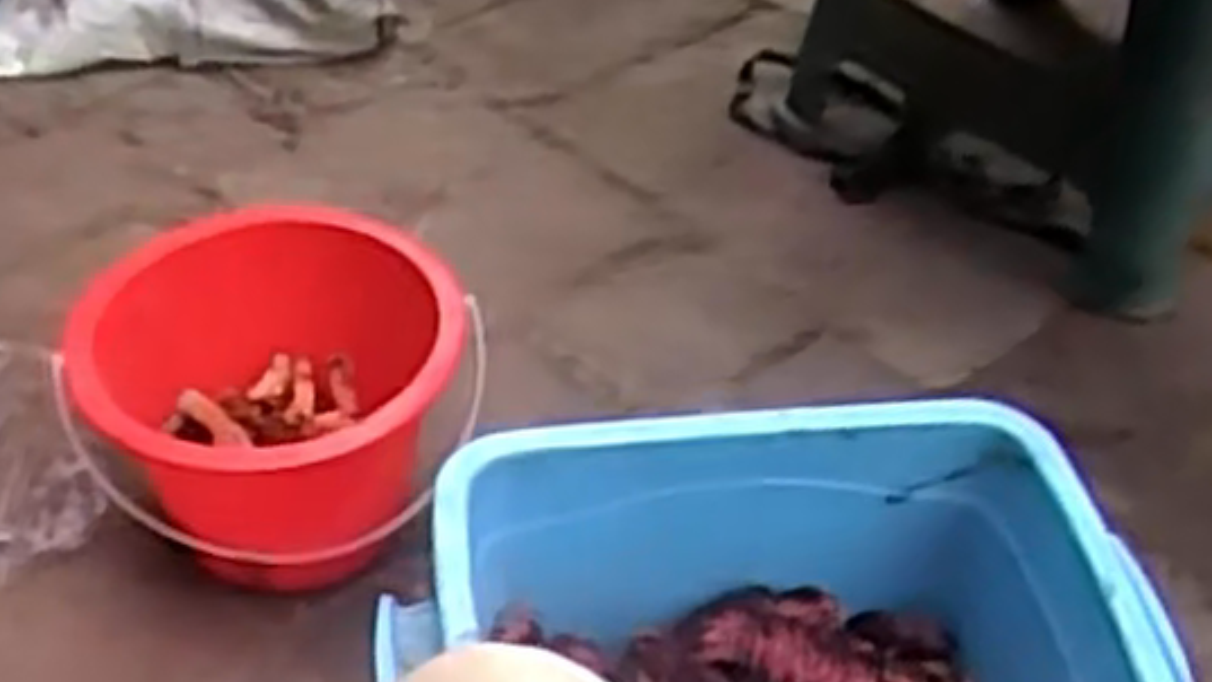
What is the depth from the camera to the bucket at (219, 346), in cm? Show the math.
Edge pixels: (58, 397), (482, 397)
Actual size across the line of sight ≈ 20.6 cm
Size in pixels = 482 − 58 = 424 px
Focal length ≈ 1710 px
Depth = focal length × actual size / size in pixels = 1710 × 20.6 / 424 = 83.1 cm
